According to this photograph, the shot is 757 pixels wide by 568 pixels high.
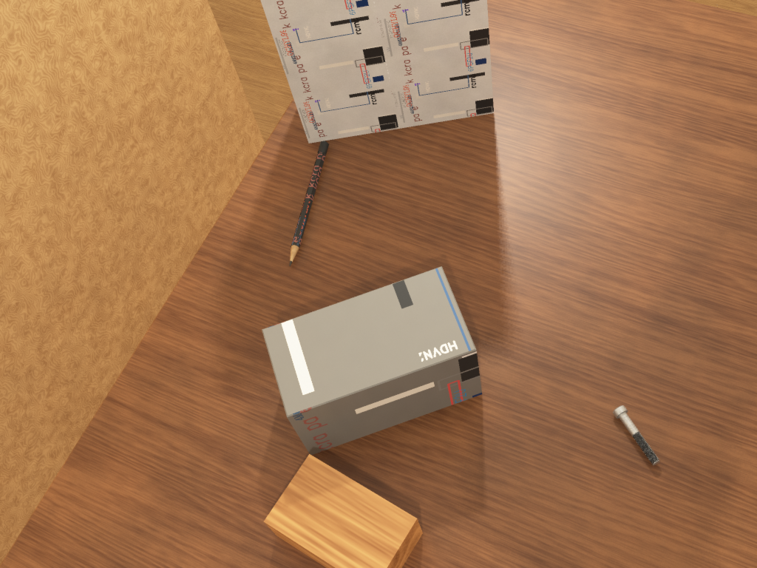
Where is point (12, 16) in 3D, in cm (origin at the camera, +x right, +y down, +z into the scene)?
(-34.2, -25.0, 90.8)

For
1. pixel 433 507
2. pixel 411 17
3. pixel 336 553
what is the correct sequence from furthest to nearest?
pixel 411 17 → pixel 433 507 → pixel 336 553

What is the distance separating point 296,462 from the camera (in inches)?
26.77

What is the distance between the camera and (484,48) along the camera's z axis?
2.407ft

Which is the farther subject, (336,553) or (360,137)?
(360,137)

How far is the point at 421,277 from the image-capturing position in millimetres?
650

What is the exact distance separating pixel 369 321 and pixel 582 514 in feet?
0.617

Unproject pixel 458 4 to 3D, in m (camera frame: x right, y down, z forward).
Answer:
(0.057, -0.199, 0.692)

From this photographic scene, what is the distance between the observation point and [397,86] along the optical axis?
2.499ft

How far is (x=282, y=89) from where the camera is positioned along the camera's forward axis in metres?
2.005

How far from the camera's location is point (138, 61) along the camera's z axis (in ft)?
3.606

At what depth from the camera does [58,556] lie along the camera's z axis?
67.2cm

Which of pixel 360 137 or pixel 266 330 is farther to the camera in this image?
pixel 360 137

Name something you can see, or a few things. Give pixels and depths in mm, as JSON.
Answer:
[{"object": "block", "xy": [341, 521], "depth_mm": 619}, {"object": "bolt", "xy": [636, 433], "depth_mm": 648}]

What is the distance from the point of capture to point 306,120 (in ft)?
2.583

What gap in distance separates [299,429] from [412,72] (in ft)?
0.962

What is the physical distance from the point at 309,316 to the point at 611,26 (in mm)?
389

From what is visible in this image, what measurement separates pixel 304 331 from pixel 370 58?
225mm
